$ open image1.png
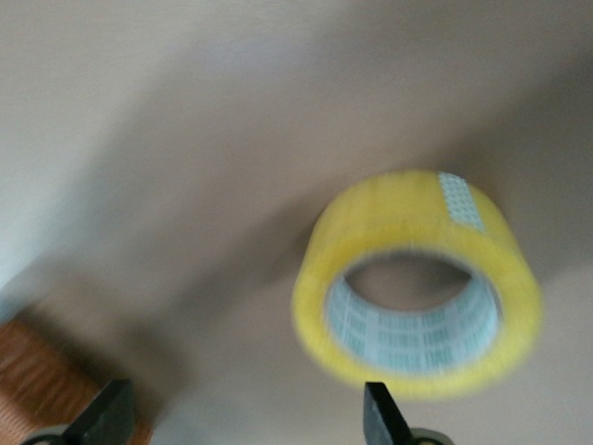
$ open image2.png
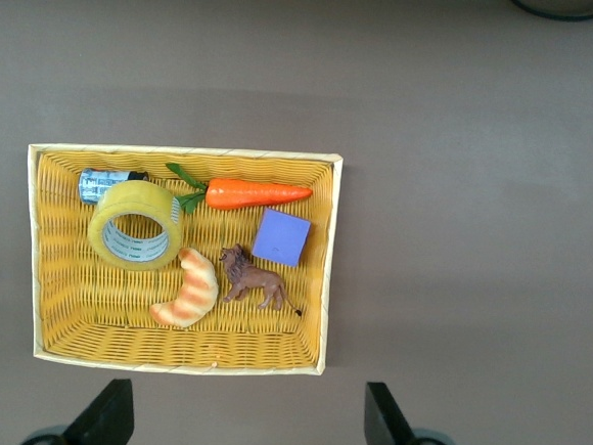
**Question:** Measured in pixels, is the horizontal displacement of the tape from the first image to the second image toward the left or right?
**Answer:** Left.

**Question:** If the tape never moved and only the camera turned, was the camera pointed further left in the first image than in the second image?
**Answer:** Yes.

